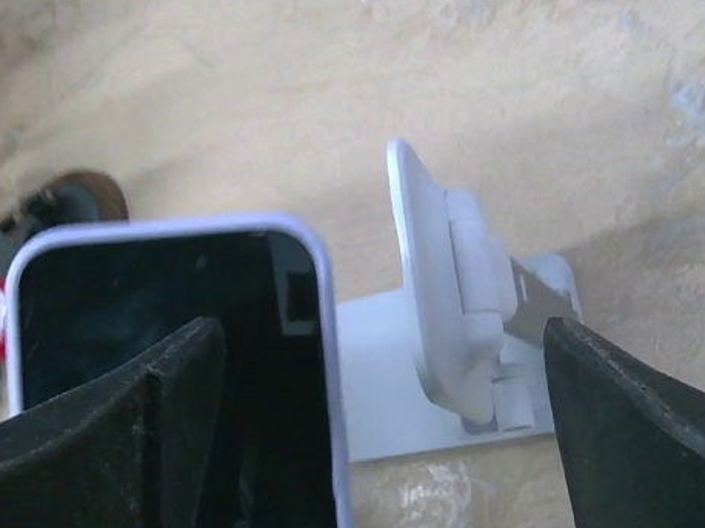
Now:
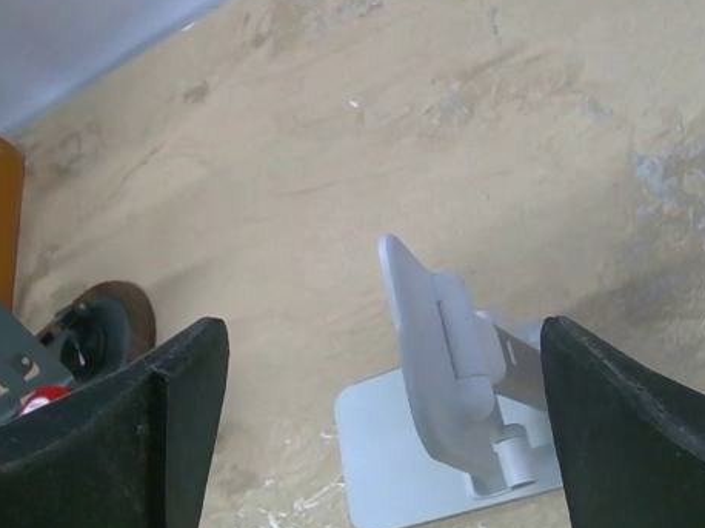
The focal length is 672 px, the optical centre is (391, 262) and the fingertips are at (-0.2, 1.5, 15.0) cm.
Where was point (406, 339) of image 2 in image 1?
[413, 268]
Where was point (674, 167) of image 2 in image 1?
out of view
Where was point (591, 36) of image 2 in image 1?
out of view
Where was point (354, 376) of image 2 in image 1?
[340, 294]
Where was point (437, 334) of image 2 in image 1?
[447, 264]
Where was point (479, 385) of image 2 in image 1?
[488, 322]
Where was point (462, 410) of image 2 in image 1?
[467, 349]
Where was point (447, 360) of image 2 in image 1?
[455, 293]
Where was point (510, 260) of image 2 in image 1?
[521, 185]
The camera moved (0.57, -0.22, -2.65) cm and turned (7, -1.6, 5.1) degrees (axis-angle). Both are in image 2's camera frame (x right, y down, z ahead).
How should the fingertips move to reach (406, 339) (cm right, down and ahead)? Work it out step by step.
Match in image 1: (413, 268)
Lens distortion: small
Corrected for the turn = (413, 268) rotated by (-7, 1.6, -5.1) degrees = (436, 348)
Shift in x = 436 − 406 = 30 px
Pixels from centre = 436 − 391 = 45 px
Depth = (focal length × move right − pixels from centre × move ahead) ÷ shift = (672 × 0.57 − 45 × (-2.65)) ÷ 30 = (383.04 − (-119.25)) ÷ 30 = 502.29 ÷ 30 = 16.7 cm
Right of the camera = (x − centre x) × depth ÷ focal length = (406 − 391) × 16.7 ÷ 672 = 0.4 cm
Down from the camera = (y − centre y) × depth ÷ focal length = (339 − 262) × 16.7 ÷ 672 = 1.9 cm
From the fingertips = (right, down, depth) − fingertips = (0.4, 1.9, 16.7) − (-0.2, 1.5, 15.0) = (0.6, 0.4, 1.7) cm
Between the fingers? maybe
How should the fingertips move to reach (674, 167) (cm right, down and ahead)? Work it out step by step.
Match in image 1: out of view, so can't triangulate
Depth by eye ≈ 28.1 cm
Right of the camera ≈ 12.0 cm
Down from the camera ≈ -4.0 cm
From the fingertips = (right, down, depth) − fingertips = (12.0, -4.0, 28.1) − (-0.2, 1.5, 15.0) = (12.2, -5.5, 13.1) cm
Between the fingers? no
